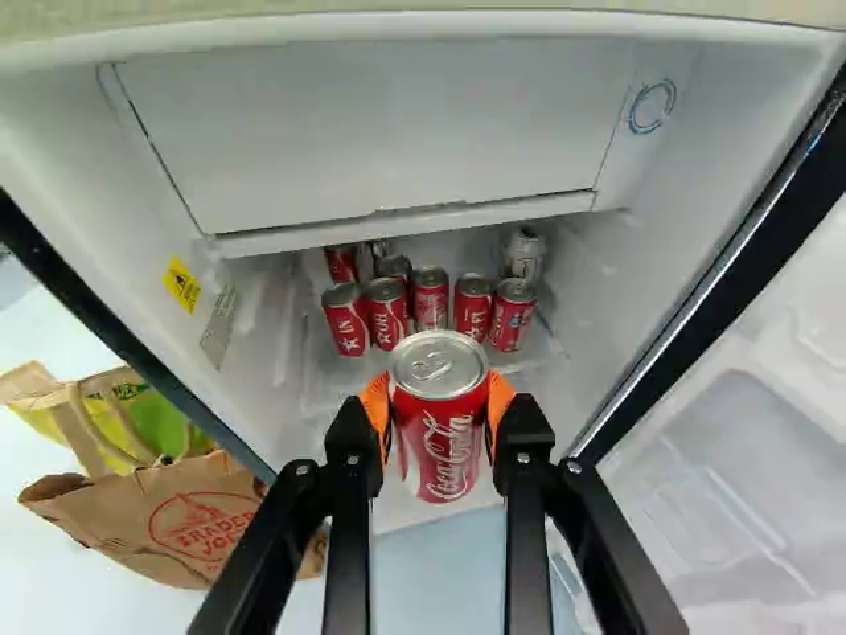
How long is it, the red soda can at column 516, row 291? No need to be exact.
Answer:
around 11 cm
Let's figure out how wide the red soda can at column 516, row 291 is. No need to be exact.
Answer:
Looks like 5 cm.
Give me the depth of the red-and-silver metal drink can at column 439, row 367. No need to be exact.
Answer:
That's 17 cm.
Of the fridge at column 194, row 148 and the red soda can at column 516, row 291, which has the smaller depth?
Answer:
the fridge
